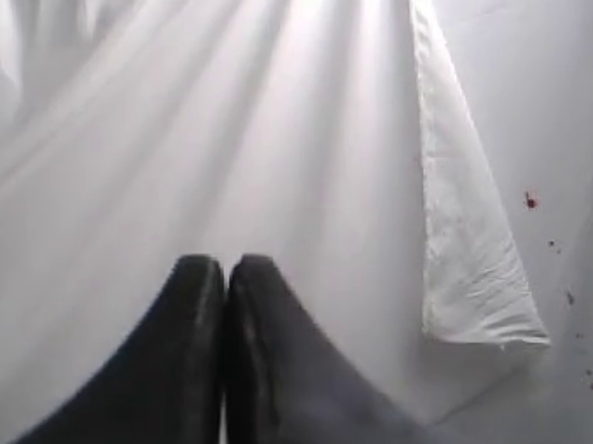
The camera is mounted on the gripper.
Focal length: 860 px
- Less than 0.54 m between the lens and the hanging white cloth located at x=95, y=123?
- no
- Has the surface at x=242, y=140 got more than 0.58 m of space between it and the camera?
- yes
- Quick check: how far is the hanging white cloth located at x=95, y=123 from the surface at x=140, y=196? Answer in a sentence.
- Taking depth into account, the hanging white cloth located at x=95, y=123 and the surface at x=140, y=196 are 0.13 m apart.
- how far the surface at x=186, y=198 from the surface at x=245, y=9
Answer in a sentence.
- The segment joining the surface at x=186, y=198 and the surface at x=245, y=9 has a length of 0.29 m.
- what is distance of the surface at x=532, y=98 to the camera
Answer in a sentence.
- The distance between the lens and the surface at x=532, y=98 is 1.20 m.
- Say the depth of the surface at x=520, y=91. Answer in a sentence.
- Relative to the camera, the surface at x=520, y=91 sits at a depth of 1.20 m.
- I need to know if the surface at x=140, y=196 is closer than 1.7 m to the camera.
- yes
